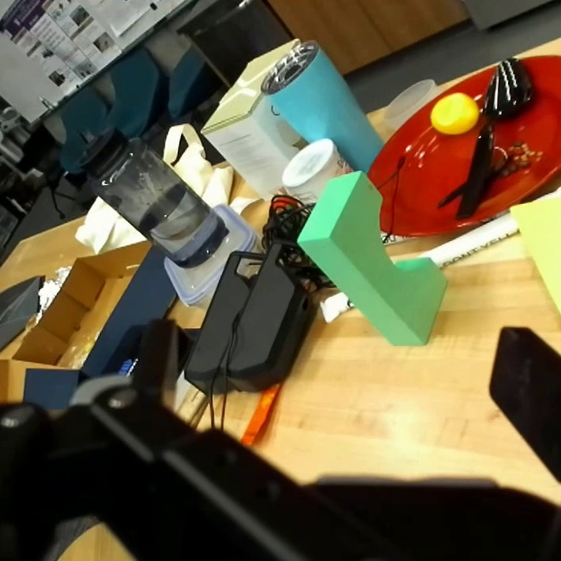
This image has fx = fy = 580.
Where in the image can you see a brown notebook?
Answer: No brown notebook in view, so I can't say.
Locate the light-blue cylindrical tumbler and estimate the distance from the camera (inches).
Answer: (327, 107), 28.2 inches
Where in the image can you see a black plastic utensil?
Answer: (478, 163)
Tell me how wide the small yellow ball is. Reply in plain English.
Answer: I'd put it at 2.2 inches.
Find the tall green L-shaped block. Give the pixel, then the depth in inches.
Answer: (367, 269), 19.1 inches
